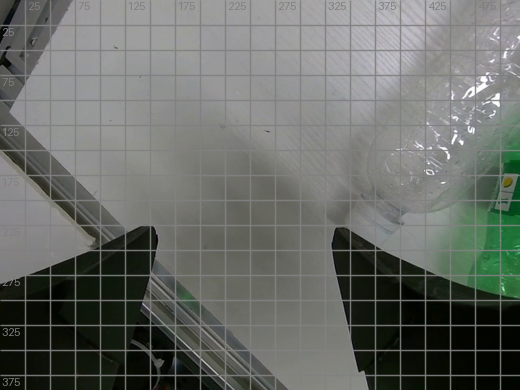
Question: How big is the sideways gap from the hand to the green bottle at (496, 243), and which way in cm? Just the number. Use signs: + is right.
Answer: +15.3

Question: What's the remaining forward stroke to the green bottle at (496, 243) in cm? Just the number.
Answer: 2.0

